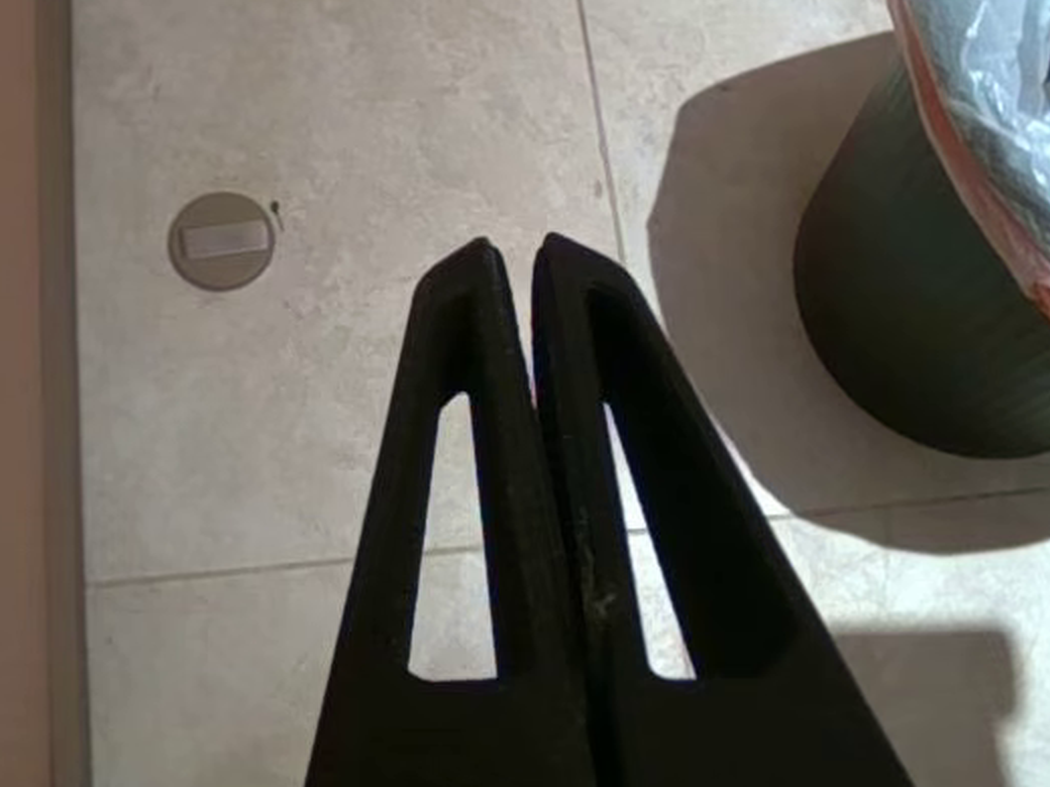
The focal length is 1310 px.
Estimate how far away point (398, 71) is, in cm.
77.7
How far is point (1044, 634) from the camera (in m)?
0.661
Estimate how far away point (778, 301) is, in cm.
72.4
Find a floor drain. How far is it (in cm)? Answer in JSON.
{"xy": [227, 231], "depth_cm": 73.1}
